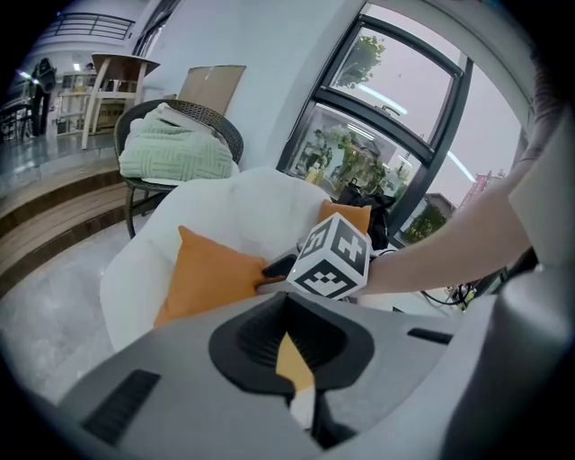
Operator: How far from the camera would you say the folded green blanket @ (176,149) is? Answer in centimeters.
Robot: Roughly 30.4 cm
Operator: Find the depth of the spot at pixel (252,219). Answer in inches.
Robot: Roughly 16.4 in
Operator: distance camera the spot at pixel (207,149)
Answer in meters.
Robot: Roughly 0.364 m
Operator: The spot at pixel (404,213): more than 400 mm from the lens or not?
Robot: Yes
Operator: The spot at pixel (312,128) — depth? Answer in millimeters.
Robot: Roughly 873 mm
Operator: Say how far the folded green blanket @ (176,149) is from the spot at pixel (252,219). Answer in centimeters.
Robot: Roughly 32.2 cm
